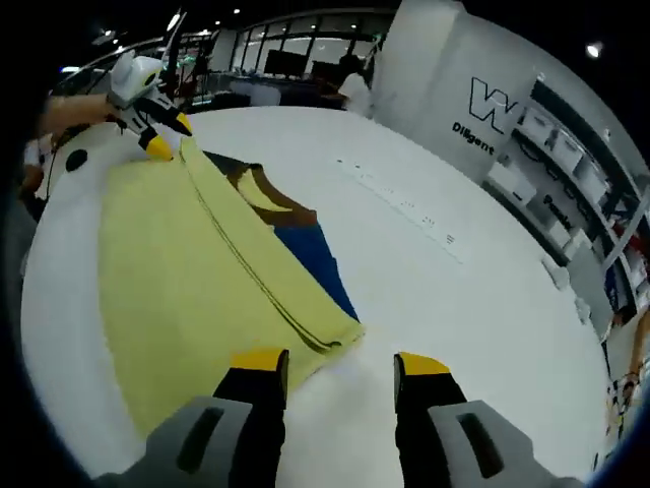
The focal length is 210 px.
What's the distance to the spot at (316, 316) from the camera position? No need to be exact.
About 6 inches.
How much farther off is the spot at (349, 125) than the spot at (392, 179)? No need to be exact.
About 10 inches.
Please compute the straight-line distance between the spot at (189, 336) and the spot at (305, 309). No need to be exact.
About 3 inches.
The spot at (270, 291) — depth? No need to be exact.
About 6 inches.
